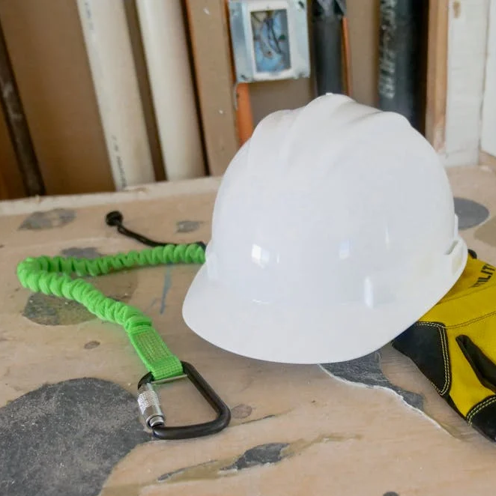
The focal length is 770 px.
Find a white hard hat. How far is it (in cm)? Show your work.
Location: (327, 236)
Opposite edges: (219, 346), (421, 137)
Apparent span = √((421 - 219)² + (346 - 137)²) = 291 px
Actual span ≈ 24.0 cm
Depth = focal length · actual span / apparent span = 770 · 24.0 / 291 = 63.5 cm
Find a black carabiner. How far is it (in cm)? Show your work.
Location: (180, 431)
Opposite edges: (137, 399), (230, 416)
Apparent span = √((230 - 137)² + (416 - 399)²) = 95 px
Actual span ≈ 7.3 cm
Depth = focal length · actual span / apparent span = 770 · 7.3 / 95 = 59.2 cm
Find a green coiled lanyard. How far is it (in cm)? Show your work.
Location: (129, 319)
Opposite edges: (85, 258), (213, 431)
Apparent span = √((213 - 85)² + (431 - 258)²) = 215 px
Actual span ≈ 20.5 cm
Depth = focal length · actual span / apparent span = 770 · 20.5 / 215 = 73.4 cm
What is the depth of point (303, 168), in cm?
62.5
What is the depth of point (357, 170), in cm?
62.3
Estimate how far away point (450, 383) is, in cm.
60.3
